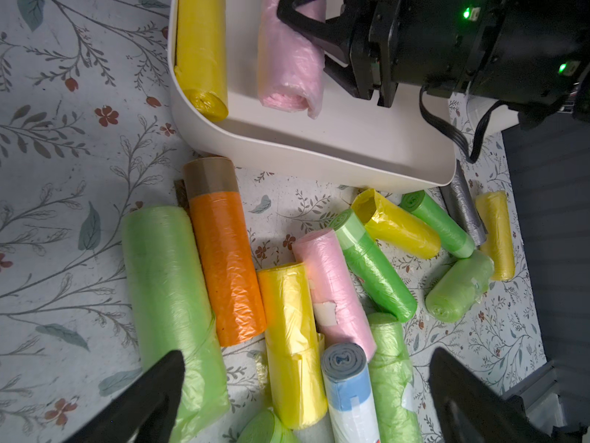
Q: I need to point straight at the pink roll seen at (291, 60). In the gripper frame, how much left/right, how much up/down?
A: left by 1.0cm, up by 10.6cm
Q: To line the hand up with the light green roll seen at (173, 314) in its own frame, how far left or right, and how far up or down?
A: left by 9.1cm, down by 4.4cm
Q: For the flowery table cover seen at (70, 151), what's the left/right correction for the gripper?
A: left by 18.3cm
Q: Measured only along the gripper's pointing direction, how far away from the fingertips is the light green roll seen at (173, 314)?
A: 6.4cm
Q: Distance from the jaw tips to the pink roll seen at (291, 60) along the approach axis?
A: 16.7cm
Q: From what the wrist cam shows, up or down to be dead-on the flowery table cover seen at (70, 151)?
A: up
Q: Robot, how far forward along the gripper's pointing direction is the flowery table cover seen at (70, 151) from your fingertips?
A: 13.3cm
